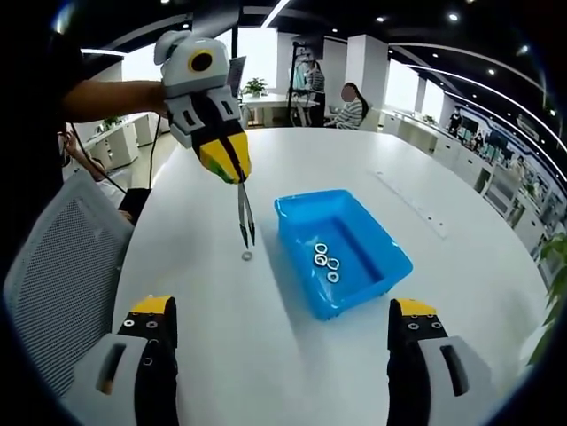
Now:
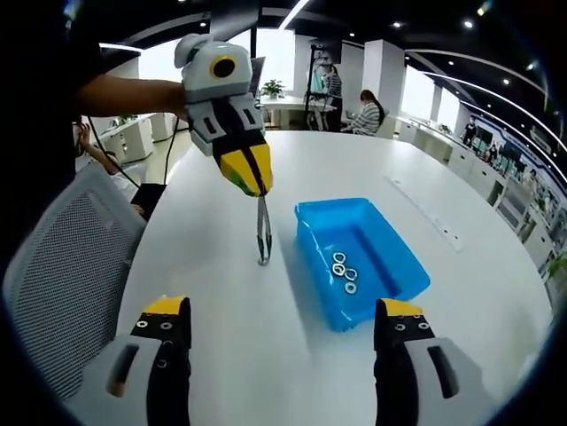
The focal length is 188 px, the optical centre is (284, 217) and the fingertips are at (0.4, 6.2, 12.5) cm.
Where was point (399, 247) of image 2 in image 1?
[380, 235]
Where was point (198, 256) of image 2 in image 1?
[184, 259]
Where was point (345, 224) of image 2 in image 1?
[326, 216]
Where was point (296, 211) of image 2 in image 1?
[276, 206]
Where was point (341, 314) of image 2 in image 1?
[325, 303]
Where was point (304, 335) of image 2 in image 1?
[290, 326]
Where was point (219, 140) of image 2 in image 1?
[198, 132]
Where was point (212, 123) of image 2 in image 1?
[191, 116]
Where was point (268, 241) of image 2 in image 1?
[251, 229]
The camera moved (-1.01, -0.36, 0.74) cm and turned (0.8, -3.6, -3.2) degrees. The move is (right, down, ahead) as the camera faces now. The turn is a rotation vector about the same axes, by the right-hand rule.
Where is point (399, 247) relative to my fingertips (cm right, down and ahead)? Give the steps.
Match in image 1: (380, 235)
Lens distortion: too large to triangulate
Depth by eye ≈ 20.8 cm
Right of the camera ≈ 14.8 cm
Down from the camera ≈ 3.9 cm
Offset = (right, down, depth) − fingertips = (14.8, 3.9, 20.8) − (0.4, 6.2, 12.5) = (14.4, -2.3, 8.3) cm
Would the fingertips close on that exact spot? no
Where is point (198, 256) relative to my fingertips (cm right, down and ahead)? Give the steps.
Match in image 1: (184, 259)
Lens distortion: too large to triangulate
Depth by eye ≈ 23.8 cm
Right of the camera ≈ -12.0 cm
Down from the camera ≈ 5.5 cm
Offset = (right, down, depth) − fingertips = (-12.0, 5.5, 23.8) − (0.4, 6.2, 12.5) = (-12.4, -0.7, 11.3) cm
Would the fingertips close on that exact spot? no
